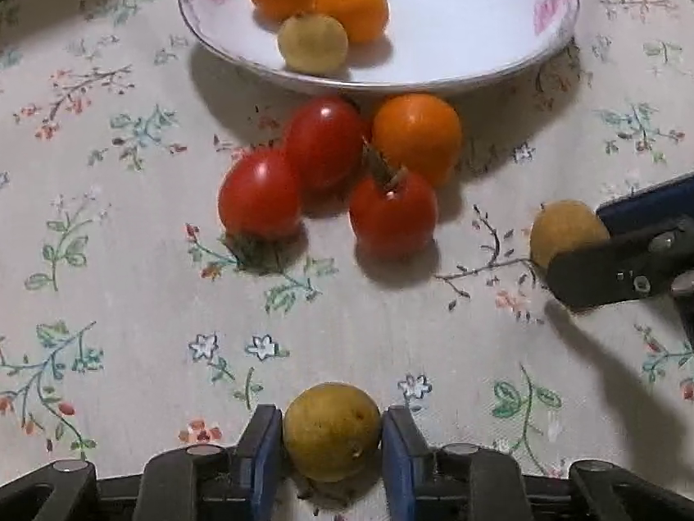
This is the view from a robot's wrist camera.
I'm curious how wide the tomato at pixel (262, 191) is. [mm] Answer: I'd put it at 26 mm.
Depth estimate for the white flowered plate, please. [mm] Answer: About 279 mm.
